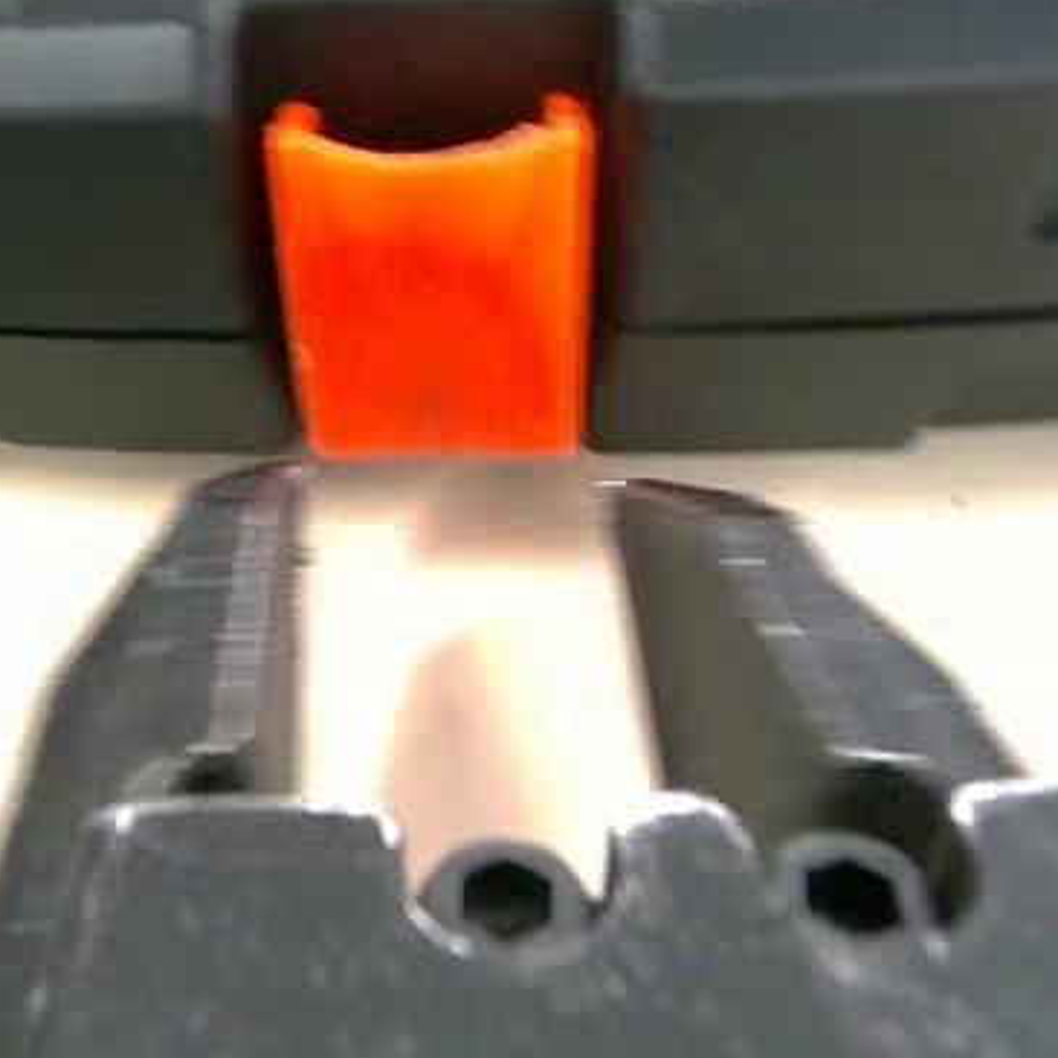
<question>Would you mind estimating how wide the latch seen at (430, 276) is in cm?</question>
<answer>2.9 cm</answer>
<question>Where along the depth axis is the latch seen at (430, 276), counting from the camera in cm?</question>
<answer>10.3 cm</answer>
